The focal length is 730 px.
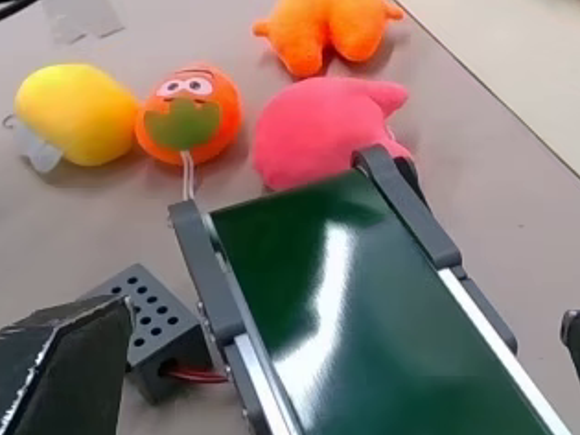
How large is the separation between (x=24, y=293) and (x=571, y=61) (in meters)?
0.404

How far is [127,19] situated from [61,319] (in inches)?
23.67

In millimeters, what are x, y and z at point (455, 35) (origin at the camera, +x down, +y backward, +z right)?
(-140, -579, 129)

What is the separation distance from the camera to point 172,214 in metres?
0.351

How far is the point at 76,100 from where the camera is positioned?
0.476 m

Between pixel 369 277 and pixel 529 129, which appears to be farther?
pixel 529 129

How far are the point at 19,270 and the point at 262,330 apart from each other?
200 millimetres

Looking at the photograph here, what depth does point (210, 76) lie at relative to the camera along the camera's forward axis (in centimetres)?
48.5

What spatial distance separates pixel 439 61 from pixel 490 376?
33.9cm

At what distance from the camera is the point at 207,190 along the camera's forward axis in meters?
0.464

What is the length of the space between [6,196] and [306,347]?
0.925 ft

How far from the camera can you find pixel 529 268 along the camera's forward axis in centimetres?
38.7

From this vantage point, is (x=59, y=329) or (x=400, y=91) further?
(x=400, y=91)

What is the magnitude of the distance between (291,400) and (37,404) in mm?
205

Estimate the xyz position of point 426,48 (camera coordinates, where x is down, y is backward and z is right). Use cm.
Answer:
(-12.8, -56.9, 10.4)

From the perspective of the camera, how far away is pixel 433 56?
22.06 inches

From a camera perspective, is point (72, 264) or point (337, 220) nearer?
point (337, 220)

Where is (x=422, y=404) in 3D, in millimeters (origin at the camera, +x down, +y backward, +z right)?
(67, -258, 48)

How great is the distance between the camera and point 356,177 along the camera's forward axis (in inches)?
14.27

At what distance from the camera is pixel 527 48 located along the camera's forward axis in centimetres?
55.3

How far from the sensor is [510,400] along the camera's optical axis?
25.5 centimetres

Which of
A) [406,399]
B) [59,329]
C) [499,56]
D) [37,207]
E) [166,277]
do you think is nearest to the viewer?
[59,329]

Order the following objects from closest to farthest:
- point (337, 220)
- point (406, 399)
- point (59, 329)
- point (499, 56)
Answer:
point (59, 329)
point (406, 399)
point (337, 220)
point (499, 56)
